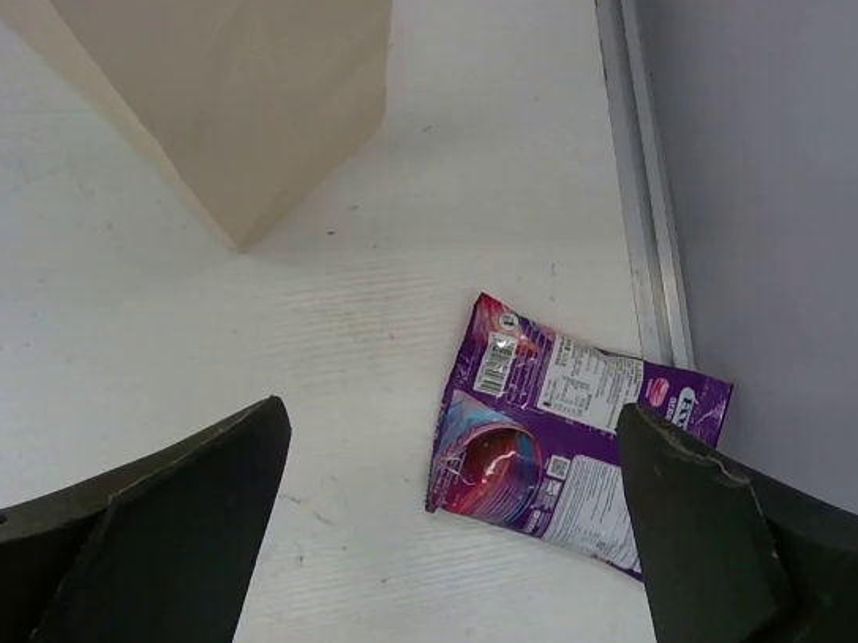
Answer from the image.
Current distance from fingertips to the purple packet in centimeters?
22.2cm.

